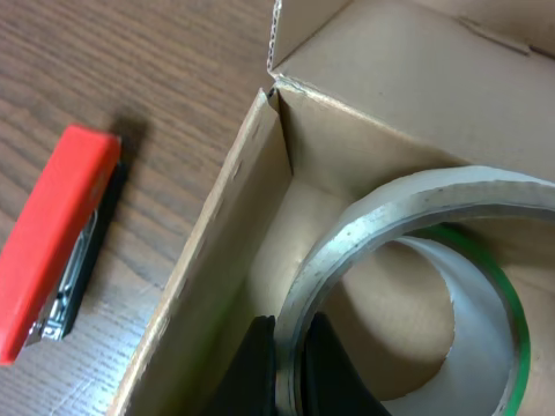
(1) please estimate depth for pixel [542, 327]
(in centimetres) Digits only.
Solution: 17.1
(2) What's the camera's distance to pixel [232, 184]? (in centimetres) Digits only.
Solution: 9.5
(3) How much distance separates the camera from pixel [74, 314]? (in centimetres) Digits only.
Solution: 18.9
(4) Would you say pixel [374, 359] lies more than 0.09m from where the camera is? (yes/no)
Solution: yes
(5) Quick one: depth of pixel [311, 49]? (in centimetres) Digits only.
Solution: 9.9
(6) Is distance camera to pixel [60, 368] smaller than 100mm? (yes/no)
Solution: no
